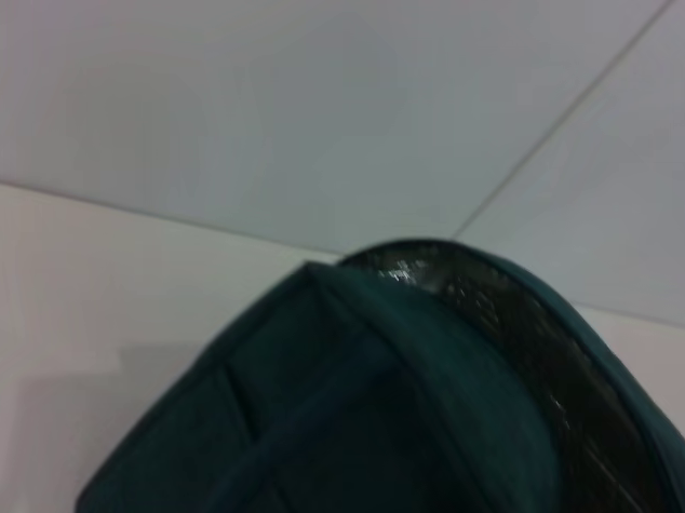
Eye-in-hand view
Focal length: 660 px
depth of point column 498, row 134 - 48.5 cm
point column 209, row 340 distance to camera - 40.1 cm
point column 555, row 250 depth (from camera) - 62.3 cm
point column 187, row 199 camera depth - 44.8 cm
